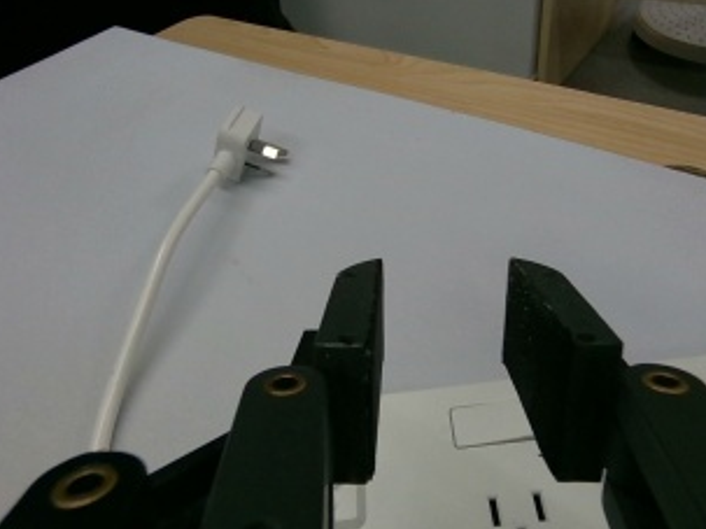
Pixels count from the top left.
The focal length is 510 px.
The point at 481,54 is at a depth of 140.1 centimetres.
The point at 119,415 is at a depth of 21.4 centimetres.
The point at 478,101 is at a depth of 37.9 centimetres.
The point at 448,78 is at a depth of 41.4 centimetres.
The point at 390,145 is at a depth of 31.9 centimetres.
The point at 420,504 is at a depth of 14.5 centimetres.
